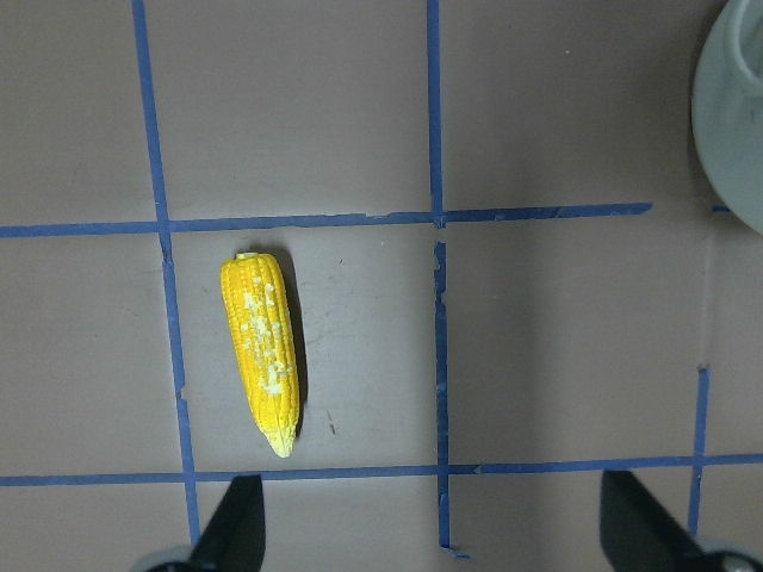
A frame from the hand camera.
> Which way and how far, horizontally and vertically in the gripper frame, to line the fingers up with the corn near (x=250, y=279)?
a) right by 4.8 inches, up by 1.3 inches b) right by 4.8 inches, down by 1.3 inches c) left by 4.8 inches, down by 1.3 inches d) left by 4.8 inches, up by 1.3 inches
d
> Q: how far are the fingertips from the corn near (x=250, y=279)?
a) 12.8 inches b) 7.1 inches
a
